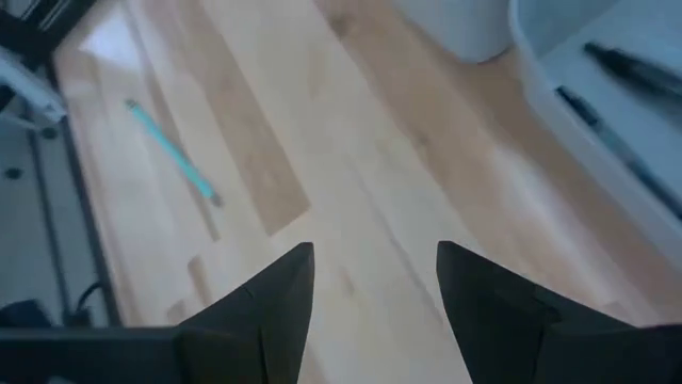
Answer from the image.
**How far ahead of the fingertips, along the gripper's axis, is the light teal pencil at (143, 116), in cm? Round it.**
27 cm

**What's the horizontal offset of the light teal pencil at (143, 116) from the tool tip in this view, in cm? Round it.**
22 cm left

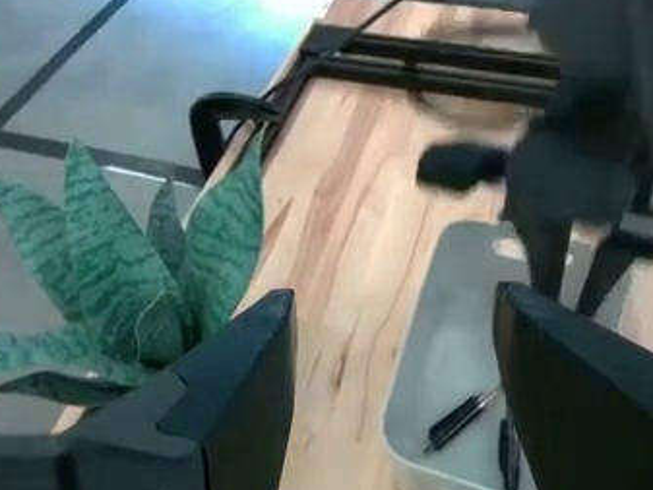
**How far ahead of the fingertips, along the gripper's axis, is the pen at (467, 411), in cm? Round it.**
27 cm

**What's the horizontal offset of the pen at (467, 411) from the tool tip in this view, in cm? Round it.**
8 cm right

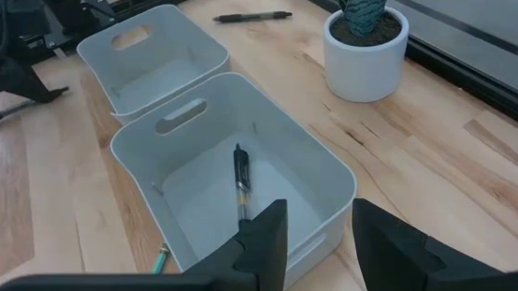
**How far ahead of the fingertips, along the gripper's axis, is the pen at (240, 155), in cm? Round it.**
21 cm

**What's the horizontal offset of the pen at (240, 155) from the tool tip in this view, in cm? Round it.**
6 cm left

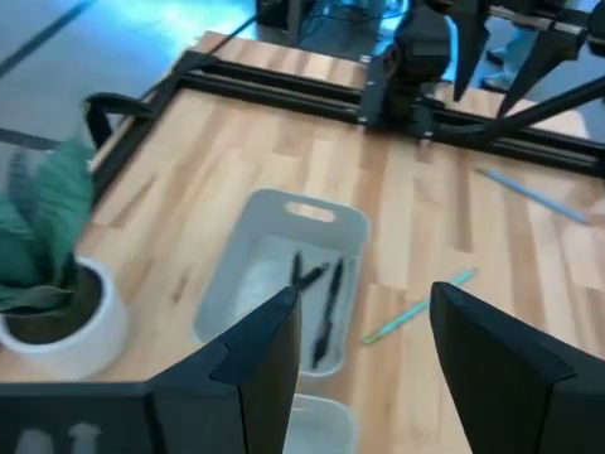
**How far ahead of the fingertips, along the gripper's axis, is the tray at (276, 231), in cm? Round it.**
38 cm

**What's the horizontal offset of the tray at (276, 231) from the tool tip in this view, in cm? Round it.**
7 cm left

